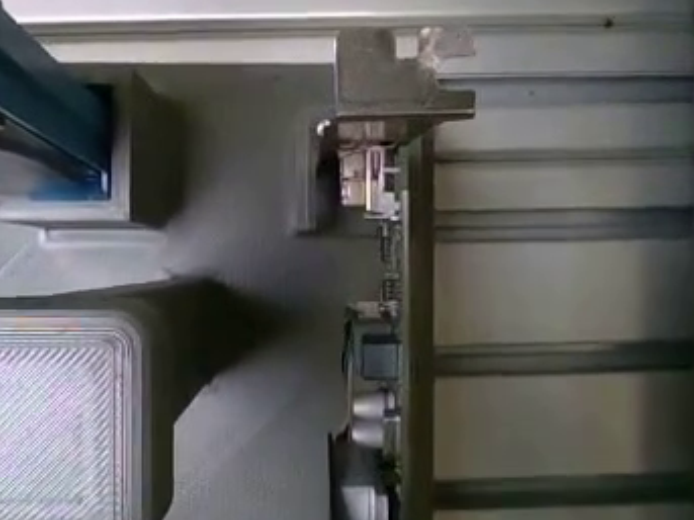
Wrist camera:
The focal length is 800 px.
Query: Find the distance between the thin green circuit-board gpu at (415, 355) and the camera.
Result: ~6 inches
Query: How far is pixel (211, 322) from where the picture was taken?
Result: ~9 inches
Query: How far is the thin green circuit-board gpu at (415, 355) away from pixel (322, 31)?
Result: ~5 inches
